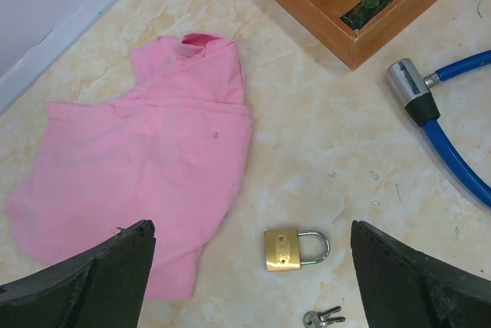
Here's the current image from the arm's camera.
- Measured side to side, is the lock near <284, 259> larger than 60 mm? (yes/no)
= no
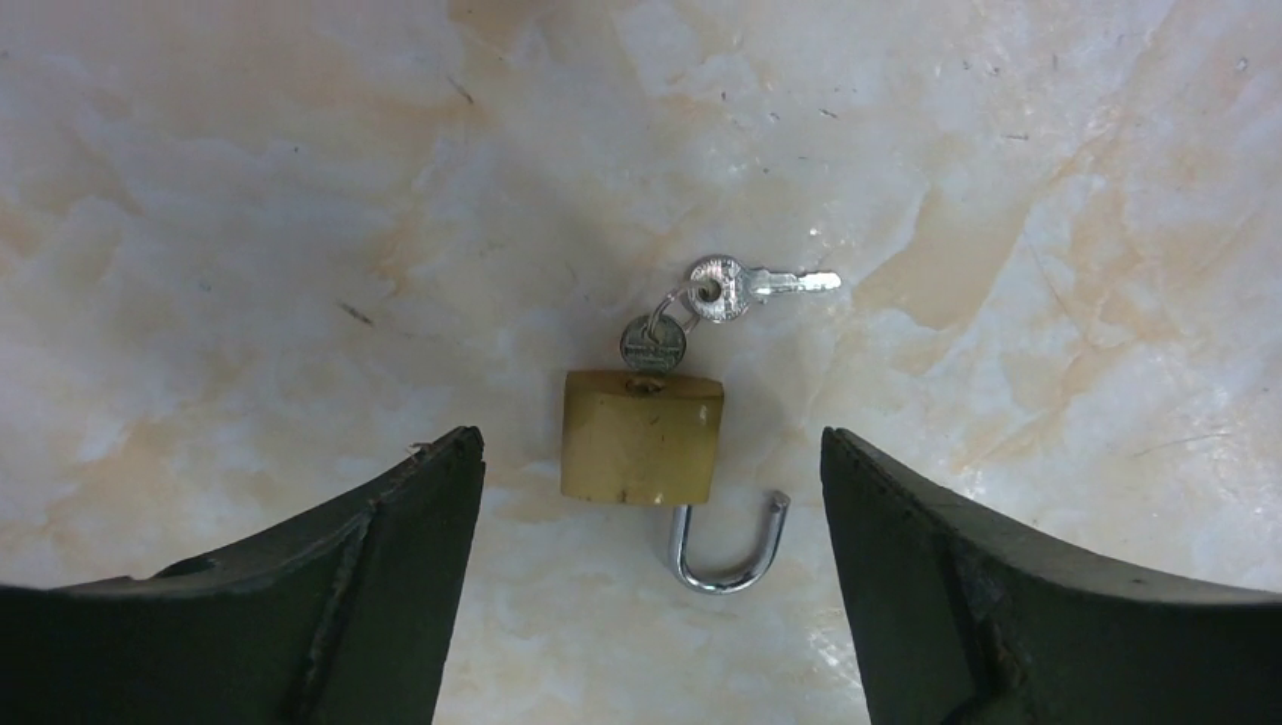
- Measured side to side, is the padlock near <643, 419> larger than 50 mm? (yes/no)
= no
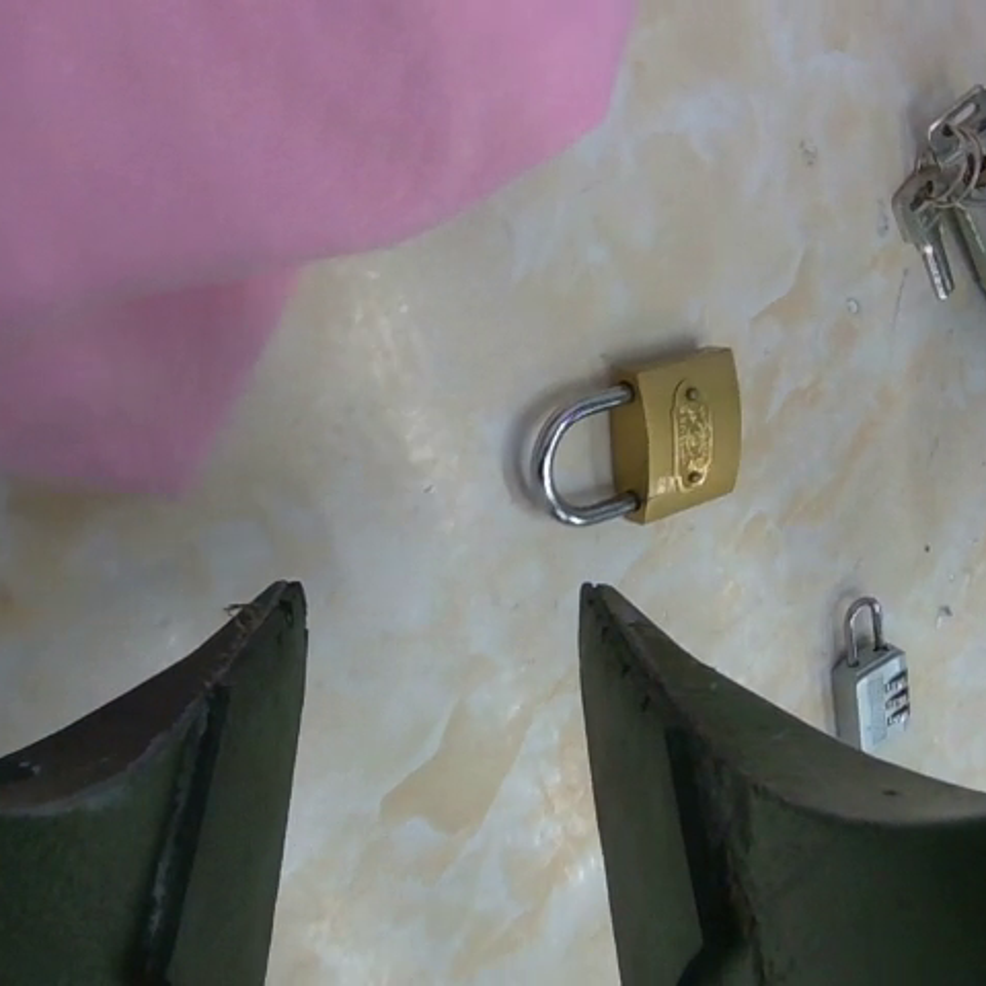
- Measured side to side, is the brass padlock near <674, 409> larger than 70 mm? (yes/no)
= no
